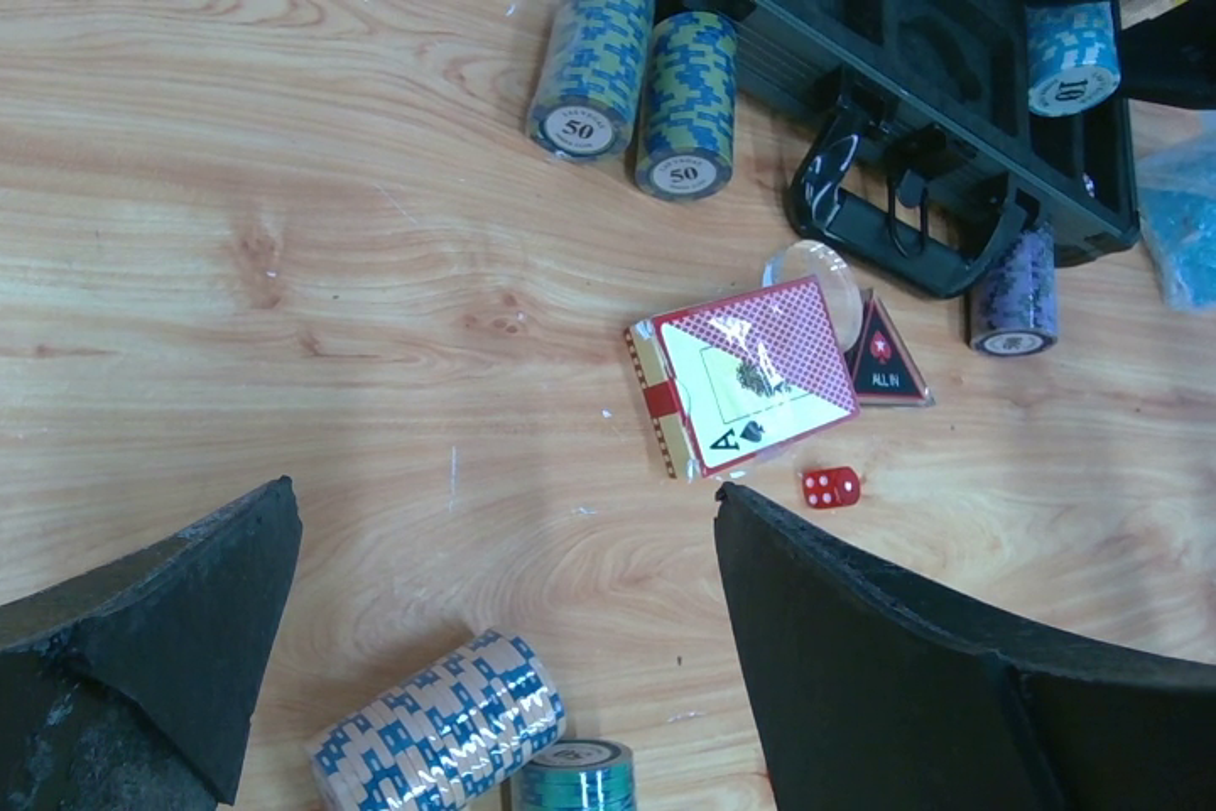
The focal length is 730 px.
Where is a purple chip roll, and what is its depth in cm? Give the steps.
Position in the image: (1012, 296)
Edges: (1014, 245), (1014, 355)
Span in the image = 355 - 245 = 110 px
Physical span ~ 6.0 cm
Depth = focal length * physical span / span in the image = 730 * 6.0 / 110 = 39.8 cm
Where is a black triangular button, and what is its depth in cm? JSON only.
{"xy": [884, 359], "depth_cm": 36.2}
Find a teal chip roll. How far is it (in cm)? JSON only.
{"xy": [576, 778], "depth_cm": 21.8}
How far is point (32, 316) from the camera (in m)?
0.207
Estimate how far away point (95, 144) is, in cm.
22.2
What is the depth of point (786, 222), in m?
0.359
